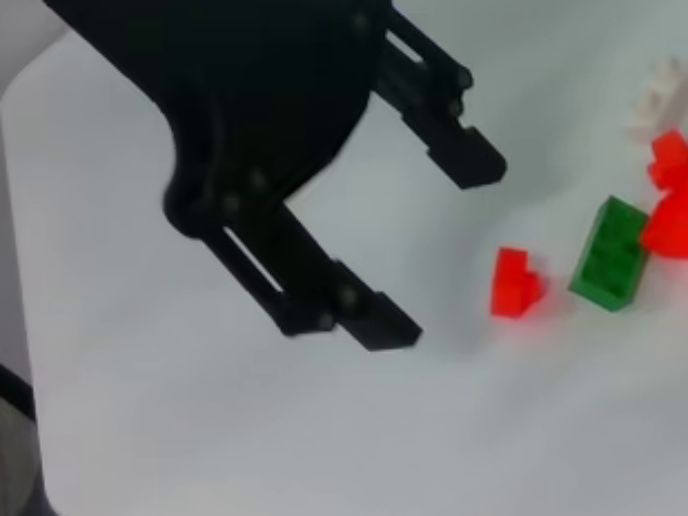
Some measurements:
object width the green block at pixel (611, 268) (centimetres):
2
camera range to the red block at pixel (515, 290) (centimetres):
41
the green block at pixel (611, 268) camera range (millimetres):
398
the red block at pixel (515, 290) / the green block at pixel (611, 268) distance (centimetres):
3
